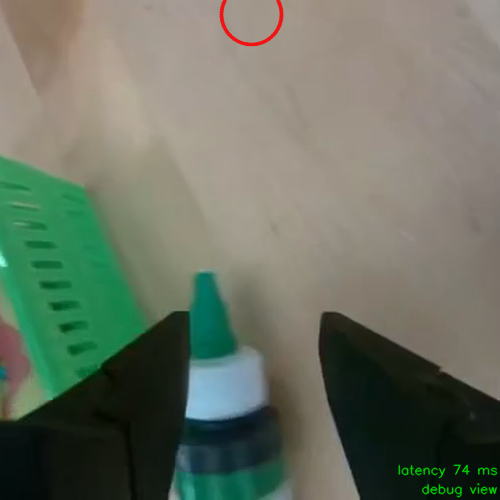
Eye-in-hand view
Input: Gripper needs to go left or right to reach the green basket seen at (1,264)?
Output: That's left.
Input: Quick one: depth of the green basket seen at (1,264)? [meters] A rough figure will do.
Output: Approximately 0.12 m.
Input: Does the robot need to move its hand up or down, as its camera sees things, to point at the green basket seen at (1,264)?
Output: In the picture, up.
